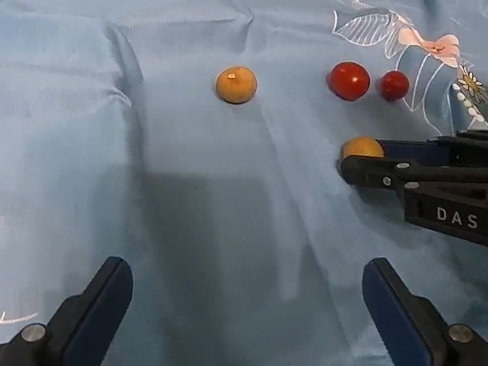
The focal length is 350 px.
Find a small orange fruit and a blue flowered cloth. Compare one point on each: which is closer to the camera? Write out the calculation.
Small orange fruit: at (236, 85), depth ≈ 22.2 cm
Blue flowered cloth: at (25, 126), depth ≈ 17.0 cm
Depths: 17.0 < 22.2
Closer to the camera: blue flowered cloth
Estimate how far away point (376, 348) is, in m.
0.155
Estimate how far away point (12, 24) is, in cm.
21.0
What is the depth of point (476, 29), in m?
0.481
